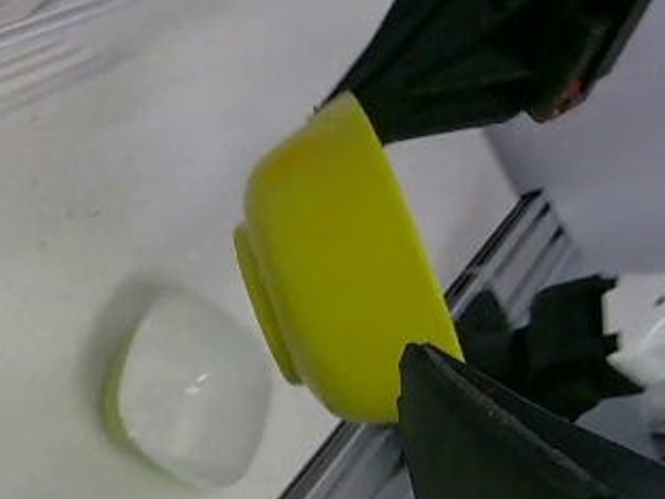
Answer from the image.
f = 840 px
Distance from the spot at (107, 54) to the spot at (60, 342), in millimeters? Approximately 199 millimeters.
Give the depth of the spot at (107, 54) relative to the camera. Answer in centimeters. Approximately 53 centimeters.
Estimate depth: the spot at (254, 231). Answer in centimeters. Approximately 25 centimeters.
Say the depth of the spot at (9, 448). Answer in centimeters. Approximately 41 centimeters.
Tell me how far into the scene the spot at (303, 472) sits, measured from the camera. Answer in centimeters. Approximately 56 centimeters.
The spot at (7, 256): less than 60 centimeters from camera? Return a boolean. True
